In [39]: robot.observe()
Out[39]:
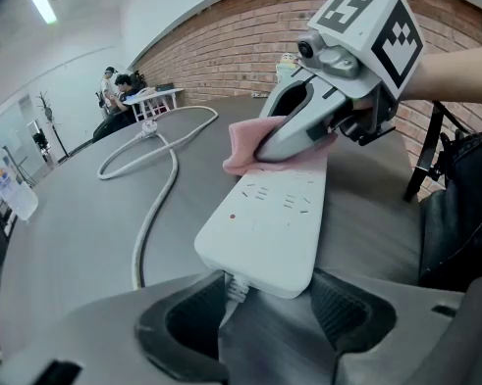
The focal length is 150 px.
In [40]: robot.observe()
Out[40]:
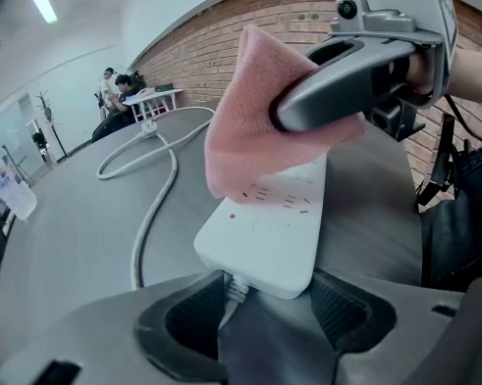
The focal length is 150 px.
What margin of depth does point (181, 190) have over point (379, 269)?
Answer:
103 mm
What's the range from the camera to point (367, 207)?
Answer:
140 mm
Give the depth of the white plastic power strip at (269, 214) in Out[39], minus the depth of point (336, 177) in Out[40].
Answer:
-71 mm
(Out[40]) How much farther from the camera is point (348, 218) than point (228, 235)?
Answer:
29 mm
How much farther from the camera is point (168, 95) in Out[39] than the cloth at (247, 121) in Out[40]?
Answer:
1500 mm
